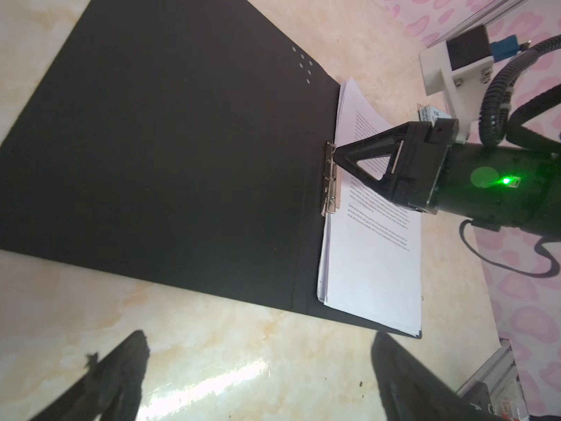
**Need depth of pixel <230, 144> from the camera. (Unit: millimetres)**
~223mm

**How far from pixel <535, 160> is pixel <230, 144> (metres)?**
~0.230m

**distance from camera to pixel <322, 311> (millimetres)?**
~258mm

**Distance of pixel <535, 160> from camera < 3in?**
no

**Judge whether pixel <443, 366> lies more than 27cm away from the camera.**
yes

